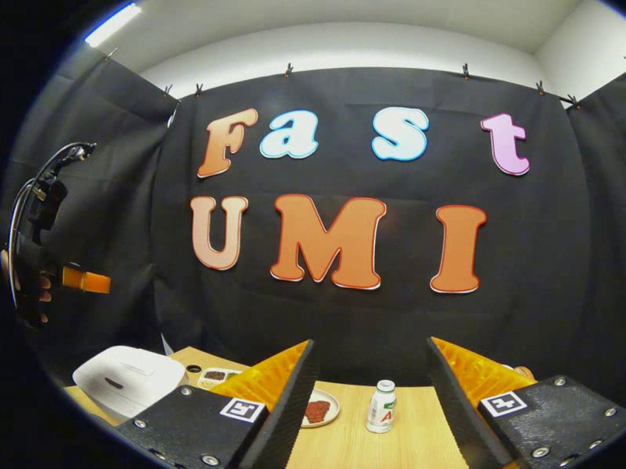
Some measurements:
nearer the camera? the surface at column 438, row 408 or the white bottle seen at column 380, row 406
Answer:
white bottle seen at column 380, row 406
closer one? the small plate seen at column 319, row 410 / the surface at column 323, row 254
Answer:
small plate seen at column 319, row 410
I need to know which is nearer the camera, the surface at column 198, row 344 or the surface at column 377, row 246.
Answer:
surface at column 377, row 246
Could you estimate how far the surface at column 524, row 357 is from the camera in centimeters? Roughly is fine. Just the number.
Answer:
54
How far does the surface at column 420, row 52 lie from the point of view of this shot in centimeters? Roughly is fine. Just the number.
Answer:
85
How long would a straight line from the white bottle seen at column 380, row 406 to the small plate seen at column 319, row 410 be in centimeters? Roughly is fine. Just the number.
Answer:
22
